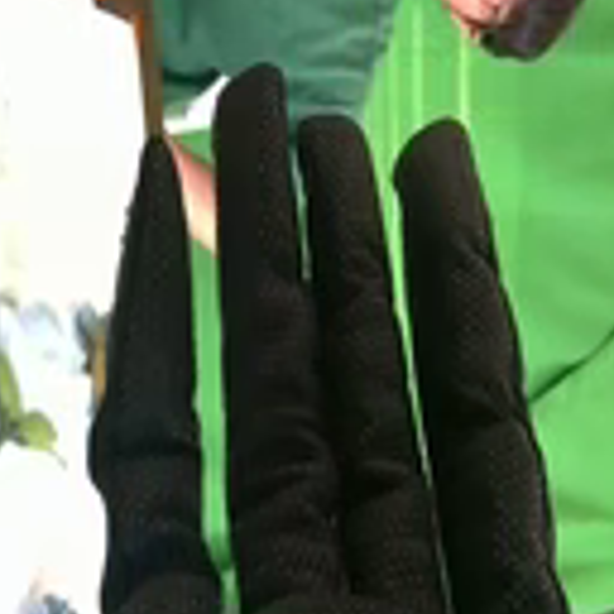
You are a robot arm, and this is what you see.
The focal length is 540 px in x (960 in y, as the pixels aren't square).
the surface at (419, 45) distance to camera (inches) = 51.6
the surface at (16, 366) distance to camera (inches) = 8.8
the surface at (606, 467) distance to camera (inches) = 54.1
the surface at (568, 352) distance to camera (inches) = 51.7
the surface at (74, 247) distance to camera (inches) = 12.3
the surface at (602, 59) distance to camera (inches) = 51.0
